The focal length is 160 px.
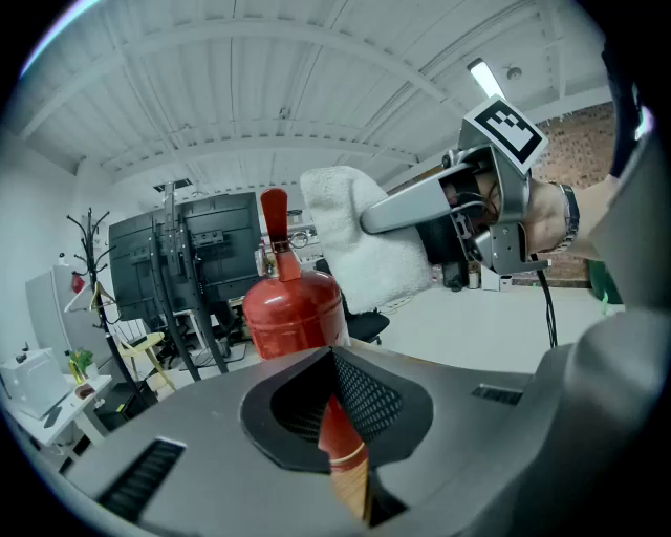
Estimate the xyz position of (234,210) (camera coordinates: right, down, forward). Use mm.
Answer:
(-638, -352, 933)

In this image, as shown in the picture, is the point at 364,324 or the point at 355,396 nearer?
the point at 355,396

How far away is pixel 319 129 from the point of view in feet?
5.925

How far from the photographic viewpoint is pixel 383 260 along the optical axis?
134 millimetres

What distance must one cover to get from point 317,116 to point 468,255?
233.7cm

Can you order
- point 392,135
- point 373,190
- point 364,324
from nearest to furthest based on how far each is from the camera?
point 373,190 < point 364,324 < point 392,135

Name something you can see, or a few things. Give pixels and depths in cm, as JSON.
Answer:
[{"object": "extinguisher", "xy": [288, 310], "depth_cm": 14.7}, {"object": "cloth", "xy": [362, 246], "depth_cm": 13.8}]

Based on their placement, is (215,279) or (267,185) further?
(267,185)

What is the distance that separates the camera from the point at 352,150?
7.351ft

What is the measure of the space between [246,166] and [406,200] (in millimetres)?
3082

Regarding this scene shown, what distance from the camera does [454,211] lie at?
0.102 m

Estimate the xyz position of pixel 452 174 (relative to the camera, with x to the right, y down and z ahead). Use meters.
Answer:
(0.093, -0.067, 0.094)

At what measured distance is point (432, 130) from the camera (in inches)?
74.44

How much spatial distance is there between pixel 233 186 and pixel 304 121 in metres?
2.025

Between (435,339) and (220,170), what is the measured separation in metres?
3.917

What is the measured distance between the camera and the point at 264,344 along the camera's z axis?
0.149 m

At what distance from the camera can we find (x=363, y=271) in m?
0.132

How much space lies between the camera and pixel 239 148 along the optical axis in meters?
1.617
